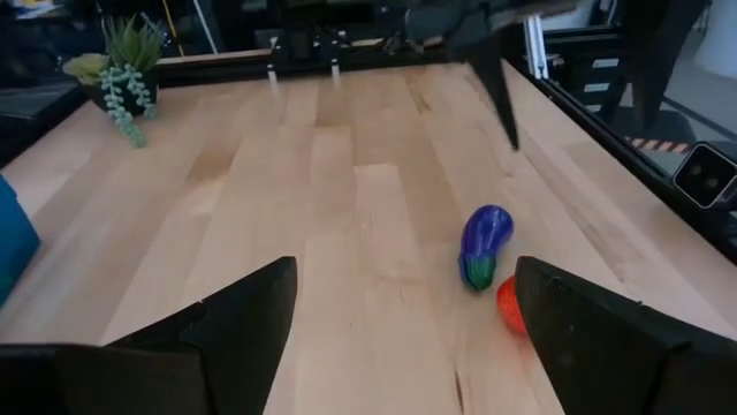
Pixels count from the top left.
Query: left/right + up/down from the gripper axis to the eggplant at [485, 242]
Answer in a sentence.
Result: To center the eggplant at [485, 242] on the tool axis, the gripper moves 2.9 in to the right and 2.4 in down.
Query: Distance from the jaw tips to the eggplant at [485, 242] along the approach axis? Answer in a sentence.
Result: For the fingertips to be even with the eggplant at [485, 242], the arm must advance 6.1 in.
